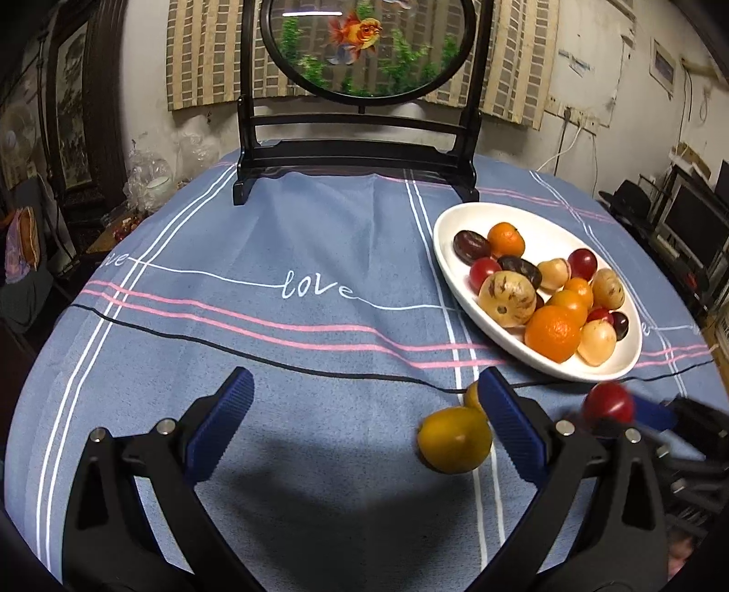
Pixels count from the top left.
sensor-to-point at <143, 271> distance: 215 mm
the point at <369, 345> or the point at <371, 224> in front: The point at <369, 345>
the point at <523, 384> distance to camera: 173 mm
